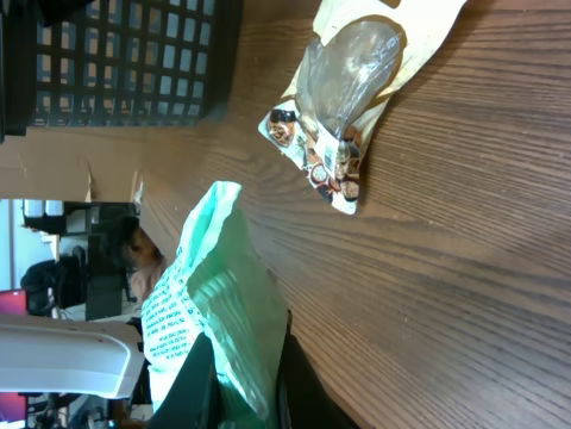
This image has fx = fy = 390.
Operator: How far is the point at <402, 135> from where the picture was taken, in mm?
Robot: 321 mm
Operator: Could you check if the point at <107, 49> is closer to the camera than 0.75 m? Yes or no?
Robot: yes
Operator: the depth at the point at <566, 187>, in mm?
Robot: 232 mm
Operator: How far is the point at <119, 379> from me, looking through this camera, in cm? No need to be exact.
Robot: 37 cm
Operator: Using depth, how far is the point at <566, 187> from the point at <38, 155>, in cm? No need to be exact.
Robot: 88 cm
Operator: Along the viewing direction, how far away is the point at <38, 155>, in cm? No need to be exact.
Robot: 78 cm
